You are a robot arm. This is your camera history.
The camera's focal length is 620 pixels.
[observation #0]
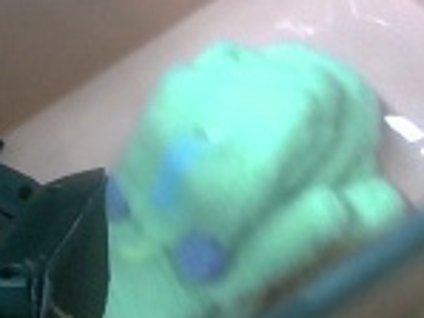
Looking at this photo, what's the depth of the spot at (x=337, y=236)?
The depth is 19.2 cm.
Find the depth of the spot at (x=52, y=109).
Close to 29.3 cm.
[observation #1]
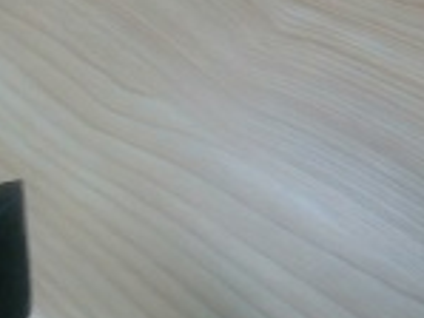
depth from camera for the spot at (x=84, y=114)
21.8 cm from the camera.
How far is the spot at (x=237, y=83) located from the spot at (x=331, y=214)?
I'd say 6.0 cm.
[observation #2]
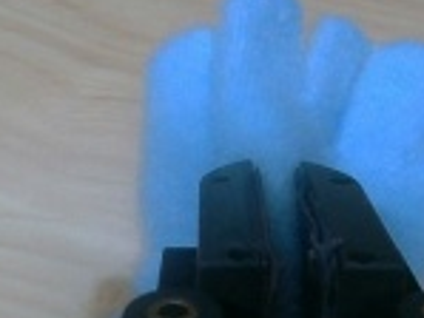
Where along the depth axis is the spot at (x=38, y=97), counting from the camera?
Approximately 22.8 cm.
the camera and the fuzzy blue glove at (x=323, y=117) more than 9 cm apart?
yes
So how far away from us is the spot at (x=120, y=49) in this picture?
Close to 24.0 cm.
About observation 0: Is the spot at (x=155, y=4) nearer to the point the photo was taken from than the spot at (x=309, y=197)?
no
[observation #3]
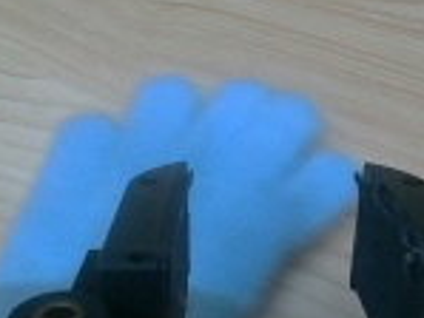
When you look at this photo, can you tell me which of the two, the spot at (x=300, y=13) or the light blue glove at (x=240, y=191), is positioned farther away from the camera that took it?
The spot at (x=300, y=13) is the farther one.
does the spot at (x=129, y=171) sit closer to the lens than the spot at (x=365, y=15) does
yes
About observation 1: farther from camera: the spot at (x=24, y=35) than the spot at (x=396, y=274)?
yes
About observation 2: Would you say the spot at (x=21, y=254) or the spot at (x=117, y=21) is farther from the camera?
The more distant is the spot at (x=117, y=21).
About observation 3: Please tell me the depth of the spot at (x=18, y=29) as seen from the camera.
I'd say 22.1 cm.
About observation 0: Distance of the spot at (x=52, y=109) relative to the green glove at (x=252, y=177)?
It's about 13.8 cm.
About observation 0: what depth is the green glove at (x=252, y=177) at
I'd say 19.0 cm.
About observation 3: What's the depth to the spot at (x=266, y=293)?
The depth is 16.2 cm.
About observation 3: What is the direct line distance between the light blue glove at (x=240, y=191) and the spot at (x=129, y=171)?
approx 3.3 cm
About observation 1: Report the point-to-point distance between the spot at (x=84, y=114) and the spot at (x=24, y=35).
Straight line: 5.4 cm.
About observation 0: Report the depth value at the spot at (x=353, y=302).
Its depth is about 13.1 cm.
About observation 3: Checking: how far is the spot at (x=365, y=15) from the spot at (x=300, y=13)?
They're about 2.3 cm apart.
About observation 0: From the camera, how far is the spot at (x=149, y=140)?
I'd estimate 21.1 cm.
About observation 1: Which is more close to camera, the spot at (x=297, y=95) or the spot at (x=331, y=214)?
The spot at (x=331, y=214) sits closer.
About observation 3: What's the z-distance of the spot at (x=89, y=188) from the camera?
17.3 cm, roughly.
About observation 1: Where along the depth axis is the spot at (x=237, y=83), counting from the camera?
Roughly 21.2 cm from the viewpoint.
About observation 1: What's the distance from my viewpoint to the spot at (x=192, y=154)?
20.0 cm or so.
